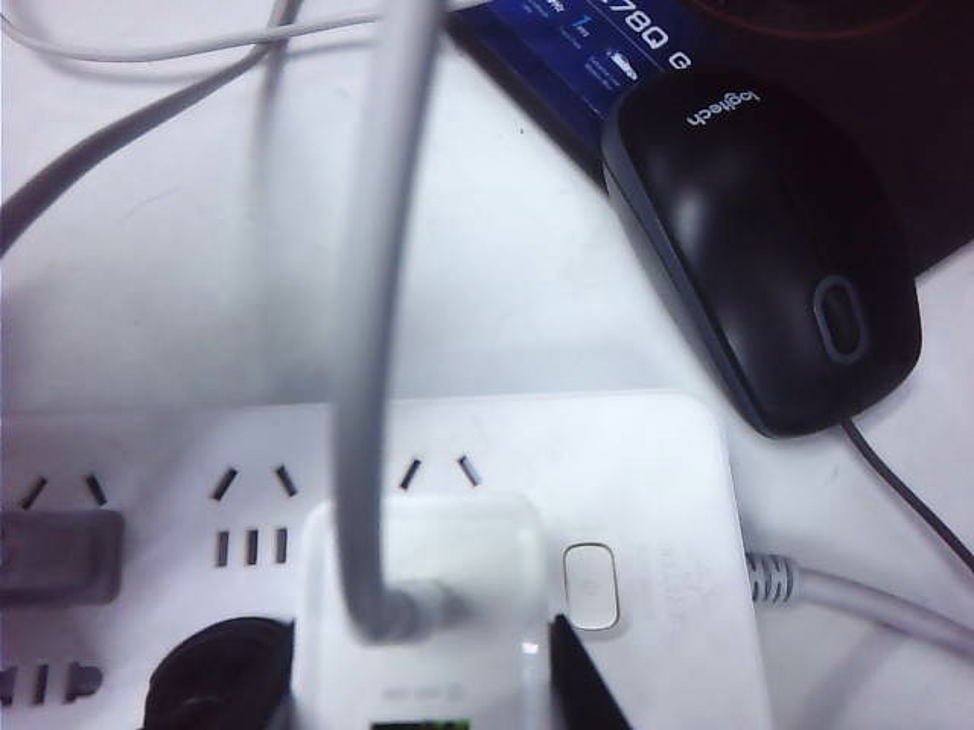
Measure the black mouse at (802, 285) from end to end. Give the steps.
Physical size ≈ 10.3 cm
Edges: (670, 75), (876, 401)
Size in the image = √((876 - 670)² + (401 - 75)²) = 386 px
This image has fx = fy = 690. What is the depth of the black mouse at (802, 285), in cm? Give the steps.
Depth = focal length · physical size / size in the image = 690 · 10.3 / 386 = 18.4 cm
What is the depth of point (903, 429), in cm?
20.3
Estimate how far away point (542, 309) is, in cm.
21.0
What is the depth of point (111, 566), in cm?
15.1
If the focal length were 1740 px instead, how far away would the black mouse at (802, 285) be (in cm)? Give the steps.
Depth = focal length · physical size / size in the image = 1740 · 10.3 / 386 = 46.4 cm
